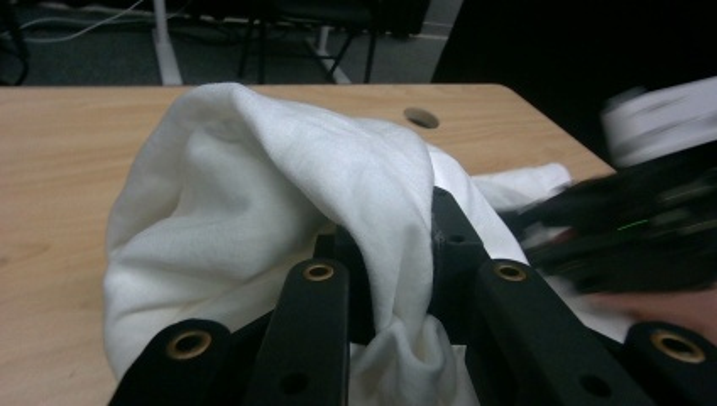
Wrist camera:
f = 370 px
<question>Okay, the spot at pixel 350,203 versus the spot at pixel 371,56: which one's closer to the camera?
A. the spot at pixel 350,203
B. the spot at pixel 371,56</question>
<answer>A. the spot at pixel 350,203</answer>
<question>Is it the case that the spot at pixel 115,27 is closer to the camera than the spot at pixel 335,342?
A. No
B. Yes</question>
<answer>A. No</answer>
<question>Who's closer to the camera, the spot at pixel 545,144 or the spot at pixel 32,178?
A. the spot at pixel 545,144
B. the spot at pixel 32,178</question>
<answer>B. the spot at pixel 32,178</answer>
